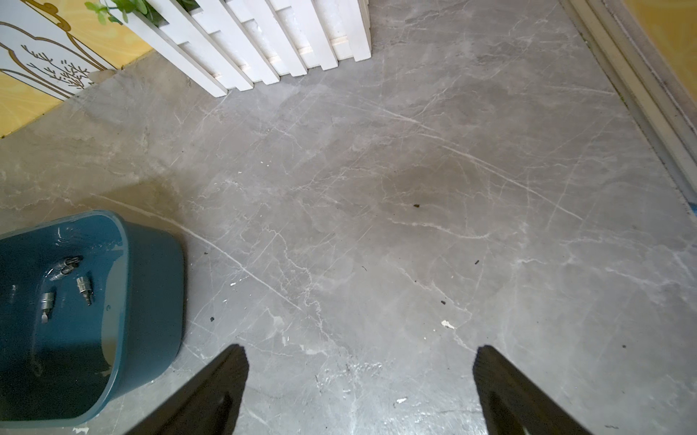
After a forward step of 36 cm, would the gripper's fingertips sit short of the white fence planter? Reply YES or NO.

NO

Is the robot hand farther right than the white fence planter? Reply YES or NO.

YES

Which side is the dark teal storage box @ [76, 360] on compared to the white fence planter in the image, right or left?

left

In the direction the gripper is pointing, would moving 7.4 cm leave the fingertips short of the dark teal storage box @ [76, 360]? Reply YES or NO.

YES

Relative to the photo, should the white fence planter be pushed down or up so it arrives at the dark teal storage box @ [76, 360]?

down

